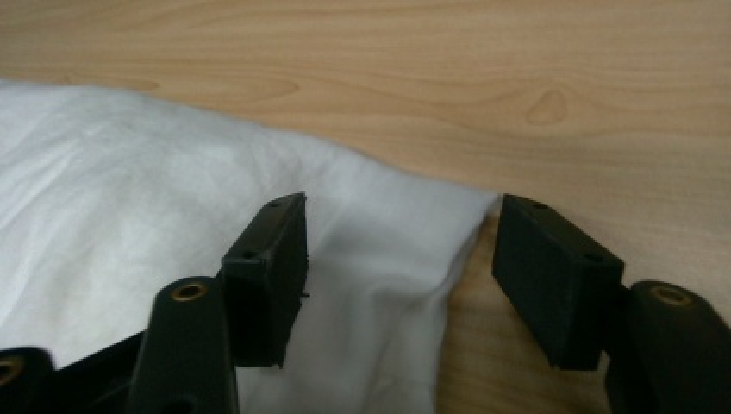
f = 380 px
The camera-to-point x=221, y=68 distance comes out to 200 millimeters.
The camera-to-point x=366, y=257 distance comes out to 100 millimeters.
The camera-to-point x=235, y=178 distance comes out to 151 millimeters.
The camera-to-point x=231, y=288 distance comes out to 70 millimeters.
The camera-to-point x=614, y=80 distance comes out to 121 millimeters.
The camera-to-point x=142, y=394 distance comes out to 47 millimeters.
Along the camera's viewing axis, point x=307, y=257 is 104 millimeters out.
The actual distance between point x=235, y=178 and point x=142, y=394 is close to 112 millimeters.
